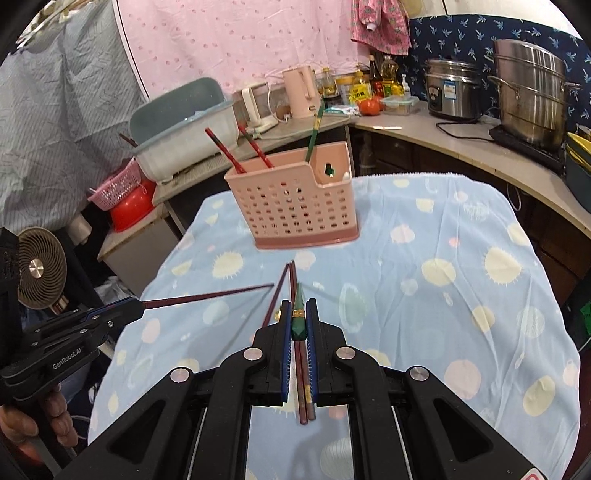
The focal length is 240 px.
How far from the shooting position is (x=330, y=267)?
13.56 inches

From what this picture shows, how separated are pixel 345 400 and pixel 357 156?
3.647ft

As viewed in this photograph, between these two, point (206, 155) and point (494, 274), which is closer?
point (494, 274)

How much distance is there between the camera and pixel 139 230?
719mm

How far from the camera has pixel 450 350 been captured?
19.8 centimetres

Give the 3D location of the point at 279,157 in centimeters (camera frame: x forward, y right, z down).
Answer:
(36.2, -2.6, -13.3)

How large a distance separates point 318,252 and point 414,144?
0.654 metres

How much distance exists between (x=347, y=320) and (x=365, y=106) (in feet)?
3.036

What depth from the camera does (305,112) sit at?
950 millimetres

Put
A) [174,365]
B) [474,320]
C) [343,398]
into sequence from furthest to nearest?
[174,365]
[474,320]
[343,398]

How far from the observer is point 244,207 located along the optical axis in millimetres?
376

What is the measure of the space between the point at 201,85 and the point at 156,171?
1.256ft

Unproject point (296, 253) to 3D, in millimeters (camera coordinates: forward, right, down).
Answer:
(387, 1, 21)

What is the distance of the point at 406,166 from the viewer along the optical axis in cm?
85.0

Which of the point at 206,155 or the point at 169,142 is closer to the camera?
the point at 169,142

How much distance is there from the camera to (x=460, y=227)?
1.031 feet

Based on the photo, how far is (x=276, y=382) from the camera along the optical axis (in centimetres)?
6.3

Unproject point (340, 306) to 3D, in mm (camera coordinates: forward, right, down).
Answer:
(290, 58, 85)

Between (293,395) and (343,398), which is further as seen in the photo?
(293,395)

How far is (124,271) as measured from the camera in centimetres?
75.2

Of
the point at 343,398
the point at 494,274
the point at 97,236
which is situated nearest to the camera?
the point at 343,398

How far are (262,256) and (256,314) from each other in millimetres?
115

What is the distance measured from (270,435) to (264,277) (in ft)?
0.765
